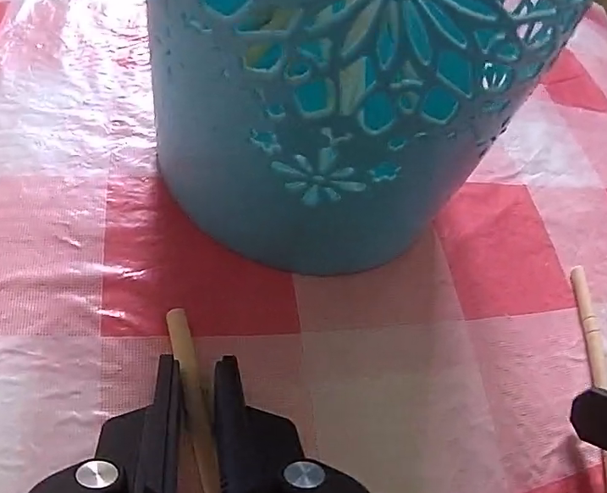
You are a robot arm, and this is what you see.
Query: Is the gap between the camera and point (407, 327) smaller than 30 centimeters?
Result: Yes
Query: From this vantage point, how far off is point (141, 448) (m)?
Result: From the lens, point (141, 448) is about 0.082 meters away.
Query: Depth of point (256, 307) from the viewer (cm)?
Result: Relative to the camera, point (256, 307) sits at a depth of 14.5 centimeters.
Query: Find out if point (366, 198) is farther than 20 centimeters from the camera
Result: No
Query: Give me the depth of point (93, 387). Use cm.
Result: In this image, the depth of point (93, 387) is roughly 11.9 centimeters.
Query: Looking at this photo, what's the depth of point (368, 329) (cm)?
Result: Looking through the camera, point (368, 329) is about 15.0 centimeters away.
